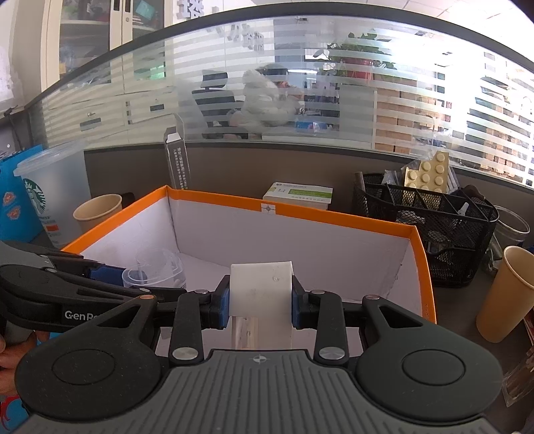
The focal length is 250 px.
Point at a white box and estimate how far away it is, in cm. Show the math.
Location: (314, 196)
Endpoints: (269, 189), (331, 199)
Apparent size = sqrt((331 - 269)**2 + (199 - 189)**2) = 63 px
Actual size ~ 9.0 cm
Distance = focal length * actual size / apparent size = 250 * 9.0 / 63 = 35.7 cm
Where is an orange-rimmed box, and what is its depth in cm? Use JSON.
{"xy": [353, 256], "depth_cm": 22.3}
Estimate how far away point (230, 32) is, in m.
0.29
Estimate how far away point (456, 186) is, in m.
0.27
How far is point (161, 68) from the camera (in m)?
0.35
